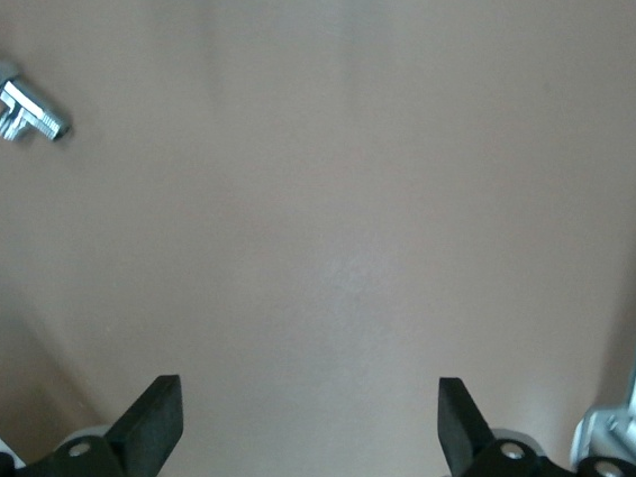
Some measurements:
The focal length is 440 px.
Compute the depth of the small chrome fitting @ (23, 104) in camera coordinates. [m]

approx. 0.315m

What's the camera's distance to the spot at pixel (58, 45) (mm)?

approx. 320mm

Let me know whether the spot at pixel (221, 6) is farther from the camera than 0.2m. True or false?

true

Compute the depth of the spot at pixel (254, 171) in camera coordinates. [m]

approx. 0.346m

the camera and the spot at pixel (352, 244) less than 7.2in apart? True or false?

false

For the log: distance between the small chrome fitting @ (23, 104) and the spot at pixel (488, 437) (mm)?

approx. 356mm

